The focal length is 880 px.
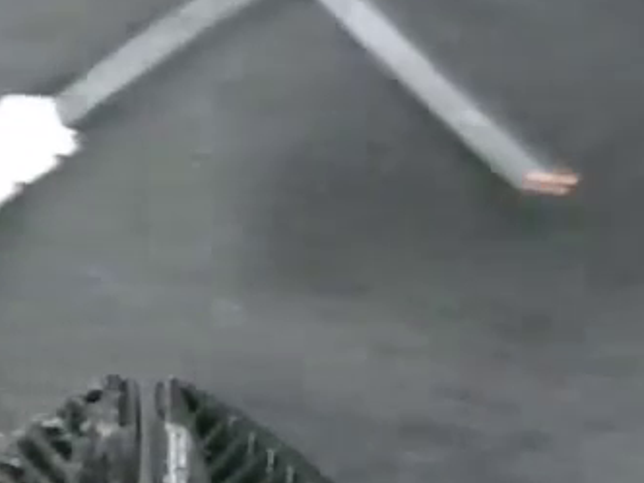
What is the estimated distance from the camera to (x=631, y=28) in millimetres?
131

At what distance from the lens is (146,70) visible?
12.6 cm

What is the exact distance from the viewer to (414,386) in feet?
0.514

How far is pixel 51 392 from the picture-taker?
0.151 metres

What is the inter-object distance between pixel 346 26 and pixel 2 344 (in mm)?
77

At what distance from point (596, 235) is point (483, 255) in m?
0.017

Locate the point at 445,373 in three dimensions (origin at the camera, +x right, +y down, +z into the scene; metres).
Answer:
(0.021, 0.023, 0.156)

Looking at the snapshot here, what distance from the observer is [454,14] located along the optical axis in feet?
0.418

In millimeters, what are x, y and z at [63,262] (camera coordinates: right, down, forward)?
(-42, 3, 139)

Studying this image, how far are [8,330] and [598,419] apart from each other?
10.5 centimetres

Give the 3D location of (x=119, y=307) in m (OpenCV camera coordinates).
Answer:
(-0.034, 0.011, 0.144)

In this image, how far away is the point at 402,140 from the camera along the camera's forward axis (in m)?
0.135

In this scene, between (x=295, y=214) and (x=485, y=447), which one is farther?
(x=485, y=447)

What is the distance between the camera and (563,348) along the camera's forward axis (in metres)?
0.156

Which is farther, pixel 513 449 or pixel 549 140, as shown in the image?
pixel 513 449

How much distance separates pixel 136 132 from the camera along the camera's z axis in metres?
0.130

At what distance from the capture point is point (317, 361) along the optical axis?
0.152 m

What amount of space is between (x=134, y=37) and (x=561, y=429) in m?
0.101

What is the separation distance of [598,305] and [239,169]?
6.4cm

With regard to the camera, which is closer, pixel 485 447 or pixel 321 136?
pixel 321 136

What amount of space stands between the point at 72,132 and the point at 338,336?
0.056 meters
